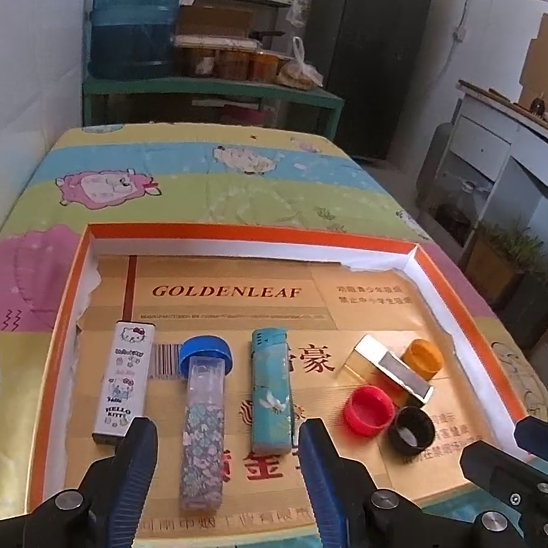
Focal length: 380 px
**Does the teal lighter at (271, 393) span less than 0.01 m in width? Format: JSON**
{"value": false}

**To reach the teal lighter at (271, 393), which way would the white Hello Kitty case at (124, 381) need to slide across the image, right or left? Format: JSON**
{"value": "right"}

**In the wrist camera's frame, what's the left/right, up/down and forward/back translation from the blue-capped floral tube at (204, 431) to the white Hello Kitty case at (124, 381)? Give it in m. Round it. Positive means right and up and forward. Format: JSON**
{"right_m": -0.05, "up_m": 0.02, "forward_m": 0.02}

